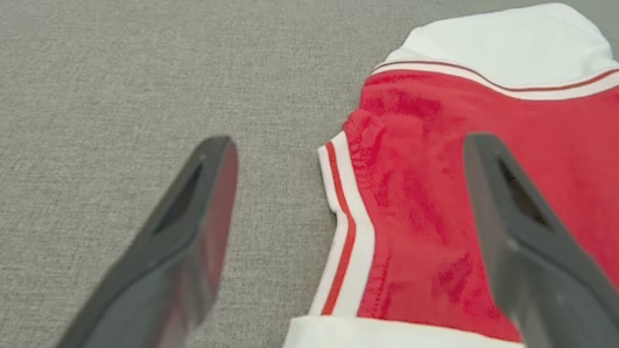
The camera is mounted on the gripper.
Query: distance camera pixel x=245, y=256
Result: 23.8 cm
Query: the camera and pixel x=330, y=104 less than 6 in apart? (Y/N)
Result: N
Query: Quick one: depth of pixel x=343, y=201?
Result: 24.6 cm
